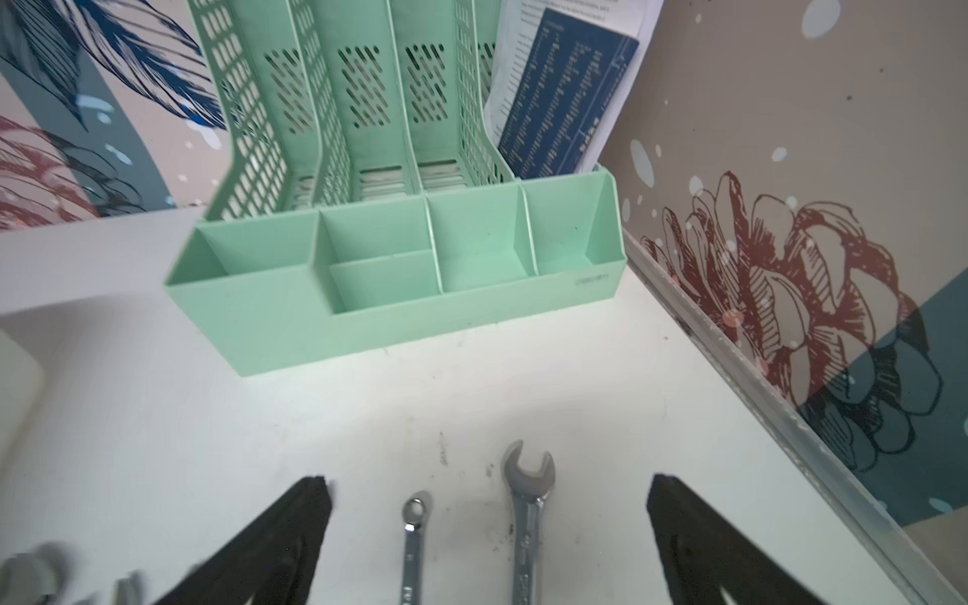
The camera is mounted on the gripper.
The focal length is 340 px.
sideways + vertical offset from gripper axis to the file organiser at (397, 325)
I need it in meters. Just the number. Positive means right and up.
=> -0.069, -0.048
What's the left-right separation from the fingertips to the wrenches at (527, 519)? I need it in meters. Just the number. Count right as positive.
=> 0.025
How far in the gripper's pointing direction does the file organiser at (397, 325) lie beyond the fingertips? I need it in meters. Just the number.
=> 0.170
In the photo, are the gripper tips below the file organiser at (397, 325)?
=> yes
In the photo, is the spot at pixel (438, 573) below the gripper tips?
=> yes
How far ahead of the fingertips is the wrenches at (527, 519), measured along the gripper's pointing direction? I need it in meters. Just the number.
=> 0.060
